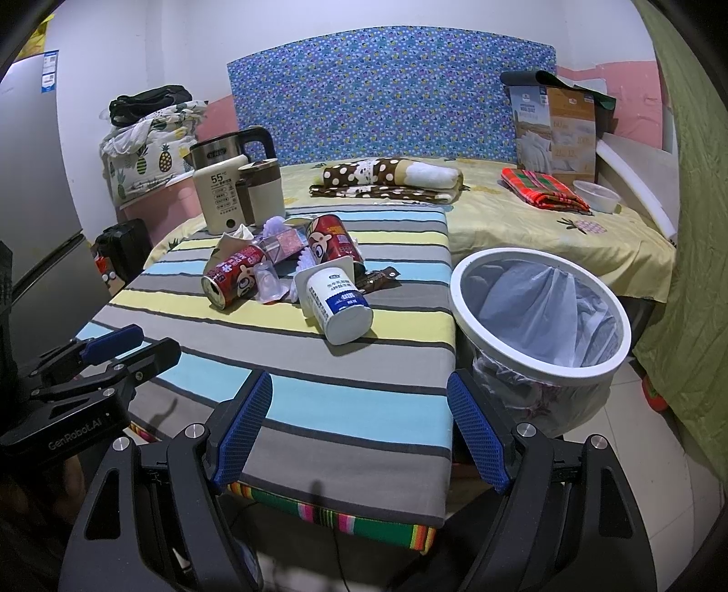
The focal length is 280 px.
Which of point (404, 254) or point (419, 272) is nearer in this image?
point (419, 272)

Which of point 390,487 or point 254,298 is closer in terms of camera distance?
point 390,487

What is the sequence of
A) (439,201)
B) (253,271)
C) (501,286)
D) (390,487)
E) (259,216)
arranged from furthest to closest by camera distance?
(439,201) > (259,216) > (501,286) > (253,271) > (390,487)

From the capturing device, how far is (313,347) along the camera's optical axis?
10.15 inches

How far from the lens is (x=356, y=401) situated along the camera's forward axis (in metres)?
0.205

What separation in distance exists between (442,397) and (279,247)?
10.74 inches

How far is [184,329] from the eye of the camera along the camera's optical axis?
0.976 ft

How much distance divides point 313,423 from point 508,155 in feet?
5.476

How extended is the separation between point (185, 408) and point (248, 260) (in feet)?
0.635

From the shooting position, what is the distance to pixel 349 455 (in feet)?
0.552

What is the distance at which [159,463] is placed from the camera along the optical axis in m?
0.058

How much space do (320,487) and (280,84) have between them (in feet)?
5.835

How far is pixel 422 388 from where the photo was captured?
0.678ft

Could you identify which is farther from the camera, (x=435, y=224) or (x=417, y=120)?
(x=417, y=120)

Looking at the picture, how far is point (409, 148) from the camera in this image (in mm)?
1360

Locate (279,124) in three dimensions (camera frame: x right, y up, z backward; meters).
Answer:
(-0.448, 1.046, -1.361)

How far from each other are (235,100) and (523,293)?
181.8 cm

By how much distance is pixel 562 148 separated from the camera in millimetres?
833

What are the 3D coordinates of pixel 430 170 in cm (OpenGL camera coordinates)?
(22.8, 40.4, -76.8)

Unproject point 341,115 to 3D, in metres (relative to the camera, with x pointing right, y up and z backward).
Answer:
(-0.079, 1.029, -1.299)

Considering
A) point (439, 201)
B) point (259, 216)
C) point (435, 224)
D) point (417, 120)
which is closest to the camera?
point (435, 224)

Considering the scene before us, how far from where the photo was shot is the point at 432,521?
0.413ft
